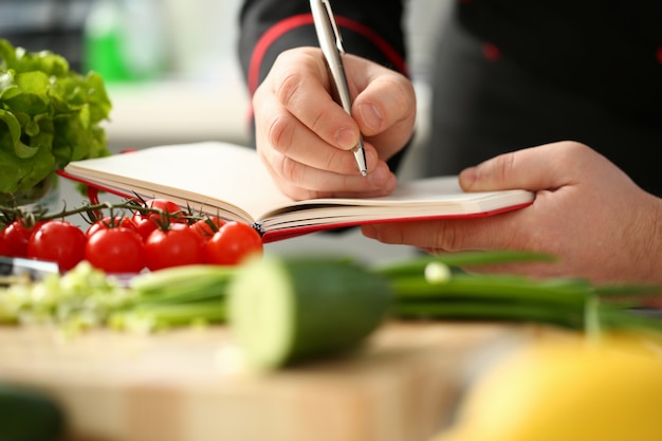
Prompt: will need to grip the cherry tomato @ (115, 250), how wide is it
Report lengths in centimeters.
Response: 3.0

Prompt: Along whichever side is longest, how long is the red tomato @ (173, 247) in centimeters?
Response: 3.0

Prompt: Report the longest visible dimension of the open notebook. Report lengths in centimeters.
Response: 27.8

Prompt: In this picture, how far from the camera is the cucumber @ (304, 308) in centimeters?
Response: 54.1

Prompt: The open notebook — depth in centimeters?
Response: 87.1

